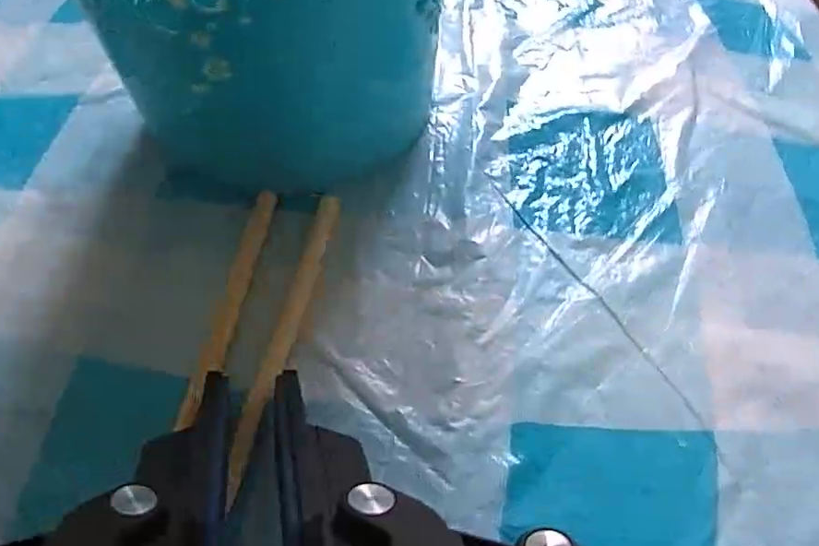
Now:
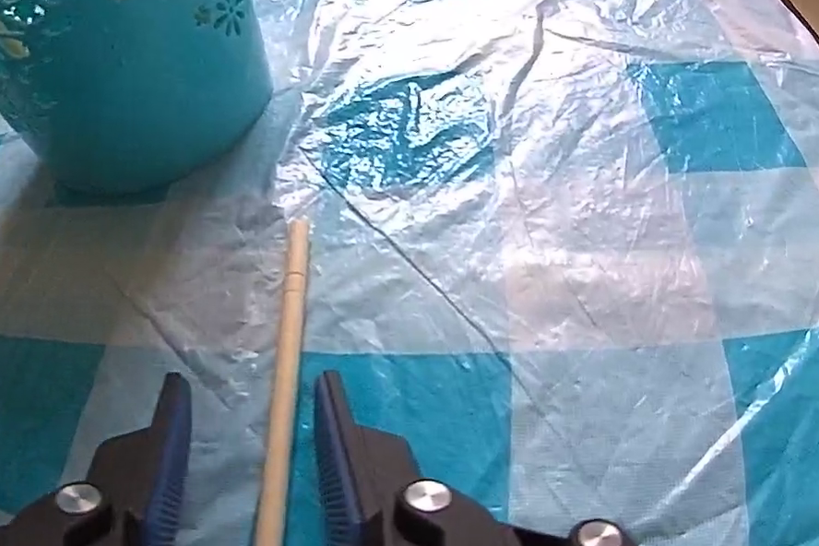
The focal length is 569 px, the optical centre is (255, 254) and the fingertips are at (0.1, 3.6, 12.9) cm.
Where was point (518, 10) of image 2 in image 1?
[672, 58]
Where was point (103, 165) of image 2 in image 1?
[262, 157]
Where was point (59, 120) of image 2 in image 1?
[221, 95]
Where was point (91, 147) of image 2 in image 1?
[255, 133]
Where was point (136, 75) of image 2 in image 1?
[343, 61]
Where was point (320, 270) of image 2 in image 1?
[535, 326]
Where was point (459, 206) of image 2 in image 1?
[657, 268]
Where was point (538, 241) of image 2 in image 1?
[729, 316]
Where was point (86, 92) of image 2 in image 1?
[277, 71]
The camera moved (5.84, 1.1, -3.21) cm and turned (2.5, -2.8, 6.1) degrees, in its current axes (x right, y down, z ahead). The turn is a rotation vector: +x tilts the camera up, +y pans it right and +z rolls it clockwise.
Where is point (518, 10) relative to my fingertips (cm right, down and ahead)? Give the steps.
Match in image 1: (672, 58)
Lens distortion: too large to triangulate
Depth ~ 20.0 cm
Right of the camera ~ 10.8 cm
Down from the camera ~ -10.0 cm
Offset = (right, down, depth) - fingertips = (10.8, -10.0, 20.0) - (0.1, 3.6, 12.9) = (10.7, -13.6, 7.1) cm
Would the fingertips close on that exact spot? no
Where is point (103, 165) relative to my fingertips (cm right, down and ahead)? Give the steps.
Match in image 1: (262, 157)
Lens distortion: small
With the camera's turn undone = (262, 157) rotated by (-2.5, 2.8, -6.1) degrees = (281, 181)
Shift in x = 281 - 103 = 178 px
Pixels from centre = 281 - 255 = 26 px
Depth = (focal length * move right - pixels from centre * move ahead) / shift = (569 * 5.84 - 26 * (-3.21)) / 178 = (3322.96 - (-83.46)) / 178 = 3406.42 / 178 = 19.1 cm
Right of the camera ~ -5.3 cm
Down from the camera ~ -3.1 cm
Offset = (right, down, depth) - fingertips = (-5.3, -3.1, 19.1) - (0.1, 3.6, 12.9) = (-5.4, -6.7, 6.2) cm
Would the fingertips close on that exact spot? no
